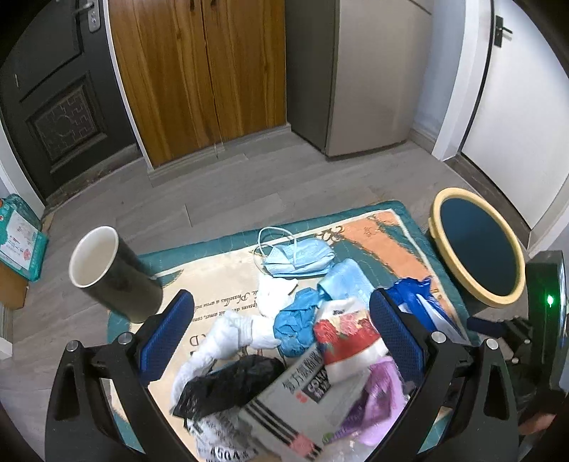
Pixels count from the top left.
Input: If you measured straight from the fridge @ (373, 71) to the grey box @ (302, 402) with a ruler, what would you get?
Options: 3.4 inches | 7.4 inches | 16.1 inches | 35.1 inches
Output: 35.1 inches
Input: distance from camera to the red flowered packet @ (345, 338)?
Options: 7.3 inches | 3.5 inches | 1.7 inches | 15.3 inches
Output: 7.3 inches
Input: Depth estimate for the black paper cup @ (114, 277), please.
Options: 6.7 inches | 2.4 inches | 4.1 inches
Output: 6.7 inches
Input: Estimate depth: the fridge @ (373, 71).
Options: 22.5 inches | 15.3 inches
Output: 22.5 inches
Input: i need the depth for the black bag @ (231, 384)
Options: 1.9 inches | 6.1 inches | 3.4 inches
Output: 6.1 inches
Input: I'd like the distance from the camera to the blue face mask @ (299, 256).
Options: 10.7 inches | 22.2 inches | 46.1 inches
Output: 10.7 inches
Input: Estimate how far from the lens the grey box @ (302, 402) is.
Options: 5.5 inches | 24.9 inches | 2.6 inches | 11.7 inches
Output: 5.5 inches
